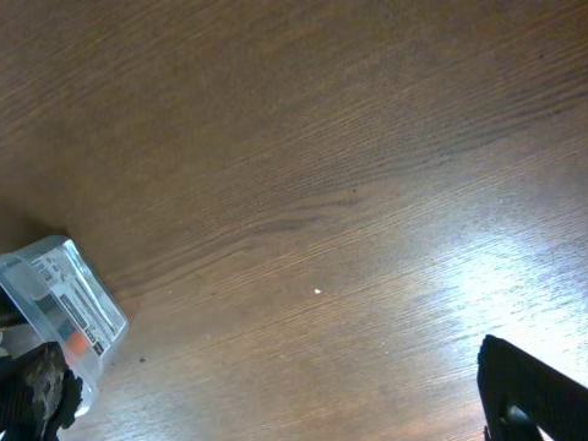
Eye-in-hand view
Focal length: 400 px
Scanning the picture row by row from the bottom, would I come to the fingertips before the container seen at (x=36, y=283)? Yes.
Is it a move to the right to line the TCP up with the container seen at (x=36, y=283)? no
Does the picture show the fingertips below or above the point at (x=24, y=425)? The fingertips appear above the point at (x=24, y=425) in the picture.
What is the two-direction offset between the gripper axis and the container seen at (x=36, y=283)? The gripper should go 15.7 cm to the left and 8.6 cm down.
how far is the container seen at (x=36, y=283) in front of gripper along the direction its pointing 16.2 cm ahead.
